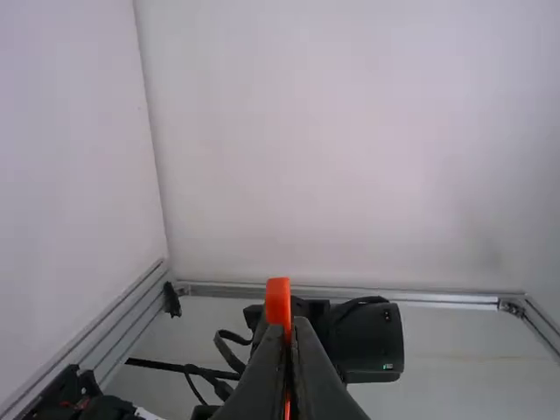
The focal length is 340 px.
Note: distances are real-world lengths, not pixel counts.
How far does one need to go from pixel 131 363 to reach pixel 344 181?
2.534 ft

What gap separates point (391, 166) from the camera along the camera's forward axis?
2.810 ft

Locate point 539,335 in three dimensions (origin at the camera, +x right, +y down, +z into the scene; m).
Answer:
(0.605, 0.294, 0.812)

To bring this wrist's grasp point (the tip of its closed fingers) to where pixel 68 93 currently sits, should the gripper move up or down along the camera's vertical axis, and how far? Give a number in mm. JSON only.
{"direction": "up", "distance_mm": 258}

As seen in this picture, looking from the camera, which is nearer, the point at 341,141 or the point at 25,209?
the point at 25,209

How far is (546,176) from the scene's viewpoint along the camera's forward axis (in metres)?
0.81

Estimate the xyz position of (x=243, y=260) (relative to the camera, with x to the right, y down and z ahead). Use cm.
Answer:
(-12.9, 13.8, 100.2)

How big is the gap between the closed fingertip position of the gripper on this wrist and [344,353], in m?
0.20

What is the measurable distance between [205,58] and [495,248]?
88.7 centimetres

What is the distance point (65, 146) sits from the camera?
0.62m

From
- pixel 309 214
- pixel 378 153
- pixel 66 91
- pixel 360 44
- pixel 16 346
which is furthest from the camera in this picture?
pixel 309 214

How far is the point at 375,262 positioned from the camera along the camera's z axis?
0.94 m

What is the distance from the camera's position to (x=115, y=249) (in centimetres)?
77.3

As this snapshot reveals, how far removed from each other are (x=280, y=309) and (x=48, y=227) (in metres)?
0.65

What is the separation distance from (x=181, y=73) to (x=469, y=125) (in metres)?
0.72

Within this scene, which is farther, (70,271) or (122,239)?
(122,239)

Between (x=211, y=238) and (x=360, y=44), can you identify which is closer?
(x=360, y=44)

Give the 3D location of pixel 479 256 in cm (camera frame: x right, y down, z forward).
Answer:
(50.4, 11.5, 89.3)

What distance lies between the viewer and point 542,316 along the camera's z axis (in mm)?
820

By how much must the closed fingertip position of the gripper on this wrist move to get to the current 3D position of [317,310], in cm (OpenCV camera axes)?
(2.6, 5.4, 21.6)

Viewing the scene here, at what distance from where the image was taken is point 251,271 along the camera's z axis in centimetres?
101.0

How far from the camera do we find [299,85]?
83.2cm

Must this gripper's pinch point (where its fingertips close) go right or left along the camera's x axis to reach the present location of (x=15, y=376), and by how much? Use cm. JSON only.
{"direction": "left", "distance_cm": 42.6}

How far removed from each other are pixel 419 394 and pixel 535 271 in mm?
447

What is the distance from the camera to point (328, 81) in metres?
0.82

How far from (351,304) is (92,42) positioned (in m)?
0.74

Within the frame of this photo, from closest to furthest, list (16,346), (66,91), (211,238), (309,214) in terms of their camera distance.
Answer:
(16,346)
(66,91)
(309,214)
(211,238)
